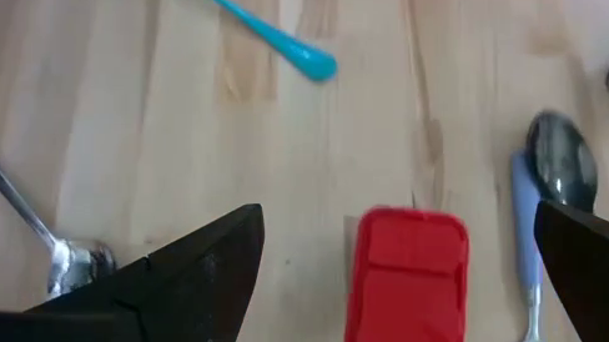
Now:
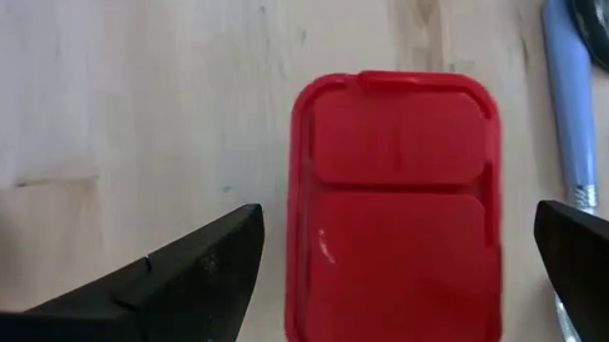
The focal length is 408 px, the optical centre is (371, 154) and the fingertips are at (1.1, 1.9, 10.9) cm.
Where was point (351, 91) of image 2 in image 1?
[392, 217]
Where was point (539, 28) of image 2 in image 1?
[509, 174]
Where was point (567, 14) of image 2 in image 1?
[526, 168]
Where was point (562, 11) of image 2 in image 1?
[523, 166]
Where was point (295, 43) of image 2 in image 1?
[344, 166]
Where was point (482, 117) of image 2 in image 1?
[459, 239]
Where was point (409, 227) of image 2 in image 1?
[415, 293]
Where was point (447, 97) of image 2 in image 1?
[442, 227]
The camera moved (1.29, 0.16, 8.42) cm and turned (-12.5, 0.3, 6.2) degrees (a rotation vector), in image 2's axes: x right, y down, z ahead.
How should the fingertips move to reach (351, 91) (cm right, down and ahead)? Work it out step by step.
Same point in image 1: (392, 217)
Lens distortion: small
Without the rotation = (392, 217) rotated by (12.5, -0.3, -6.2) degrees = (391, 125)
Parallax in x = 391 − 351 = 40 px
Pixels from centre = 391 − 371 = 20 px
Depth = (focal length × move right − pixels from centre × move ahead) / parallax = (408 × 1.29 − 20 × 8.42) / 40 = (526.32 − 168.4) / 40 = 357.92 / 40 = 8.9 cm
Right of the camera = (x − centre x) × depth / focal length = (351 − 371) × 8.9 / 408 = -0.4 cm
Down from the camera = (y − centre y) × depth / focal length = (91 − 154) × 8.9 / 408 = -1.4 cm
Offset = (right, down, depth) − fingertips = (-0.4, -1.4, 8.9) − (1.1, 1.9, 10.9) = (-1.5, -3.3, -2.0) cm
Between the fingers? no
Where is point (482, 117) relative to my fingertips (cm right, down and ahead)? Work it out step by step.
Same point in image 1: (459, 239)
Lens distortion: small
Without the rotation = (459, 239) rotated by (12.5, -0.3, -6.2) degrees = (459, 139)
Parallax in x = 459 − 482 = -23 px
Pixels from centre = 459 − 371 = 88 px
Depth = (focal length × move right − pixels from centre × move ahead) / parallax = (408 × 1.29 − 88 × 8.42) / (-23) = (526.32 − 740.96) / (-23) = -214.64 / (-23) = 9.3 cm
Right of the camera = (x − centre x) × depth / focal length = (482 − 371) × 9.3 / 408 = 2.5 cm
Down from the camera = (y − centre y) × depth / focal length = (117 − 154) × 9.3 / 408 = -0.8 cm
Offset = (right, down, depth) − fingertips = (2.5, -0.8, 9.3) − (1.1, 1.9, 10.9) = (1.4, -2.7, -1.6) cm
Between the fingers? no
